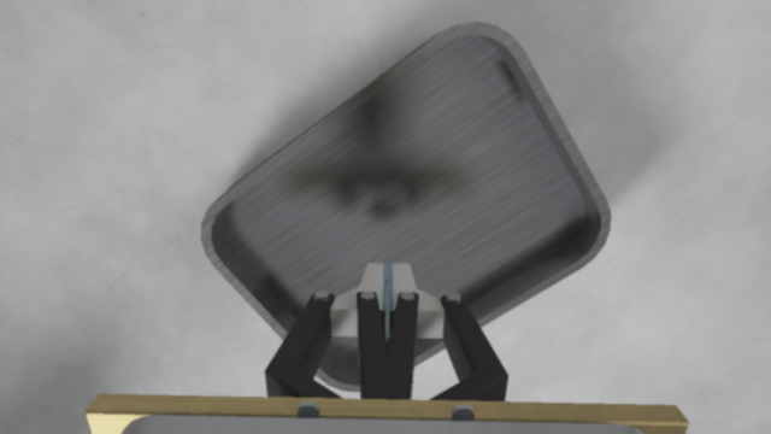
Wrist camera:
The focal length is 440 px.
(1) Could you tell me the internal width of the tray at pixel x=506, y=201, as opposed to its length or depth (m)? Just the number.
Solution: 0.113
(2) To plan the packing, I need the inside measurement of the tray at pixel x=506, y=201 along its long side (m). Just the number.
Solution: 0.150
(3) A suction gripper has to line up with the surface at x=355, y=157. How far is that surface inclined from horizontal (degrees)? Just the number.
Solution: 0
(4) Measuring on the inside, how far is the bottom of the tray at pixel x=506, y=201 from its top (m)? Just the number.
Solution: 0.015
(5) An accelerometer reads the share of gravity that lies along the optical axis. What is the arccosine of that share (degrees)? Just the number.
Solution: 20
